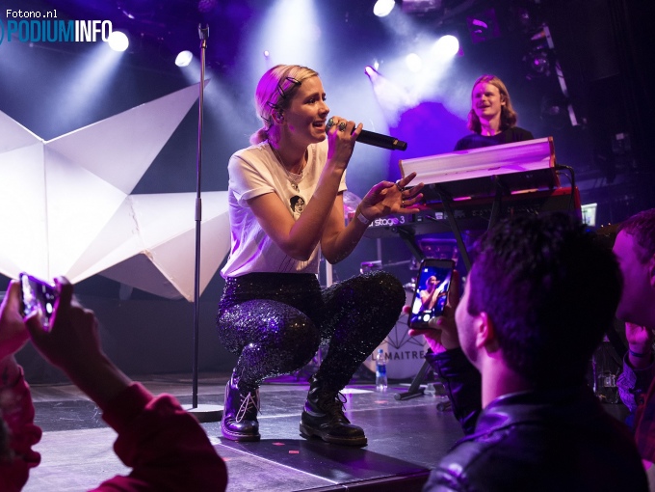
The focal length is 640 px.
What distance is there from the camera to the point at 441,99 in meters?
7.07

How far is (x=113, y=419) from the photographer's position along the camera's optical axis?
733 millimetres

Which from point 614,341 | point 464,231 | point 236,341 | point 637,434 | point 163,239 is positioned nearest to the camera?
point 637,434

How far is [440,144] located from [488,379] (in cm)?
633

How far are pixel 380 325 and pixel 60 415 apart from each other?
1.68 meters

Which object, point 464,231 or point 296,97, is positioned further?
point 464,231

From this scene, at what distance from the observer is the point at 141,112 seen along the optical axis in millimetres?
5108

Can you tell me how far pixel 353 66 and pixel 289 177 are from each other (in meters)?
4.68

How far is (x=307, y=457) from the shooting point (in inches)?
81.0

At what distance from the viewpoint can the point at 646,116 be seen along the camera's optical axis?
592 centimetres

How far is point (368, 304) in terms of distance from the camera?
242cm

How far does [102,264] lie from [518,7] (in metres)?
4.75

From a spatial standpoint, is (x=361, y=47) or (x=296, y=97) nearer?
(x=296, y=97)

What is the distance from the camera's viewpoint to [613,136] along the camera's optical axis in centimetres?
620

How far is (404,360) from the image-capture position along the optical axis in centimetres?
524

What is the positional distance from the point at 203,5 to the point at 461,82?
9.42 feet

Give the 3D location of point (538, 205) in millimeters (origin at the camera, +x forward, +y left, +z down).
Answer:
(3075, -1004, -190)

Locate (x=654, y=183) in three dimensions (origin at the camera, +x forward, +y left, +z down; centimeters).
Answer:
(586, -295, -56)

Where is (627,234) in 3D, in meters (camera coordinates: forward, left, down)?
(1.52, -0.70, -0.03)

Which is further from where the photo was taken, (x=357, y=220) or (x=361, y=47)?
(x=361, y=47)

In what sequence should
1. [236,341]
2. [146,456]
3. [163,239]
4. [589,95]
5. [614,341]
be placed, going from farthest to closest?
[589,95], [163,239], [614,341], [236,341], [146,456]

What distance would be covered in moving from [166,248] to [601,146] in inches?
167

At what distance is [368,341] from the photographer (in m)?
2.46
